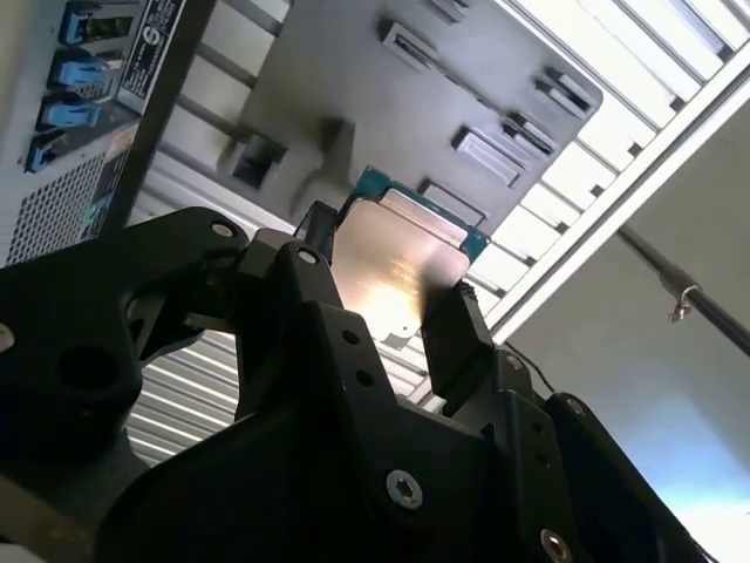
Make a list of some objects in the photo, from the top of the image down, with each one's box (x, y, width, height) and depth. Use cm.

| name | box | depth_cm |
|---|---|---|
| dark metal pole | [101, 0, 117, 235] | 29.5 |
| dark metal pole | [619, 226, 131, 131] | 52.8 |

